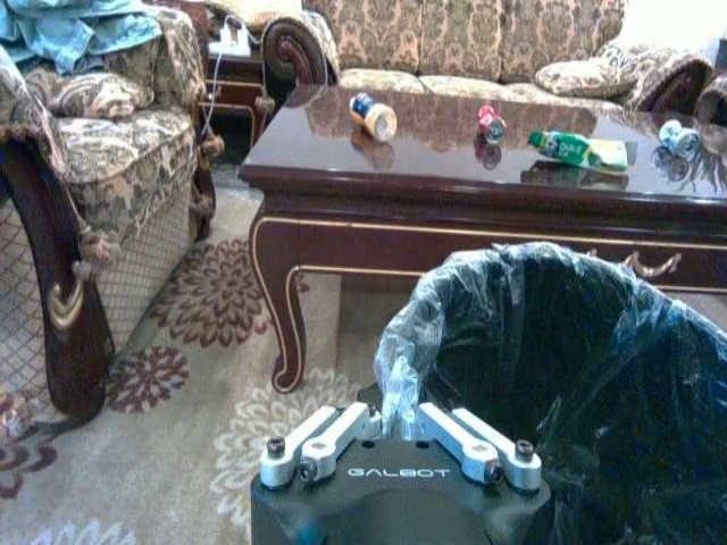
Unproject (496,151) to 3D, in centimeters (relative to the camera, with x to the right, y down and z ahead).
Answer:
(33.3, -23.9, 95.3)

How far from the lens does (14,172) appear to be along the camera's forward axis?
0.69 meters

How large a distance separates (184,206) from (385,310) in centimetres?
80.5

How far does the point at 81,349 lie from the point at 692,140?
1.66 m

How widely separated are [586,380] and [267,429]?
2.825ft

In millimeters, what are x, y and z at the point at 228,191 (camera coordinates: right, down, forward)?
(-755, -339, 1992)

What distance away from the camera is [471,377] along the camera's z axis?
0.25 meters

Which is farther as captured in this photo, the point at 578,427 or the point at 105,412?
the point at 105,412

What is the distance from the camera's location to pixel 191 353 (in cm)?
113.9

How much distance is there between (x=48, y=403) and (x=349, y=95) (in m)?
1.10

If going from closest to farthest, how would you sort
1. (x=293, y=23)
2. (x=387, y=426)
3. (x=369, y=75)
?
(x=387, y=426) → (x=293, y=23) → (x=369, y=75)

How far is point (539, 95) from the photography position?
203.9 centimetres

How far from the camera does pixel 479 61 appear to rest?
234.6cm

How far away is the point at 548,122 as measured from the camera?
1.24m

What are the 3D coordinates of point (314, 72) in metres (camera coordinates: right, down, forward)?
(-0.272, -0.760, 1.841)

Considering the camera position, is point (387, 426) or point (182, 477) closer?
point (387, 426)

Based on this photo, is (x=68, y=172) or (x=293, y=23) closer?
(x=68, y=172)

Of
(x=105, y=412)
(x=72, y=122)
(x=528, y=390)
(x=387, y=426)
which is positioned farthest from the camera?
(x=72, y=122)

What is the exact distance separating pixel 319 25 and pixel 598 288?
2081 millimetres

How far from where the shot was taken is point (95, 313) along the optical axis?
3.016ft

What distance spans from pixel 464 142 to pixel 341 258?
1.352ft

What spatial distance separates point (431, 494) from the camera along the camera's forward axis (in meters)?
0.11

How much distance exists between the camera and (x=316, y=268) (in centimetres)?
90.4
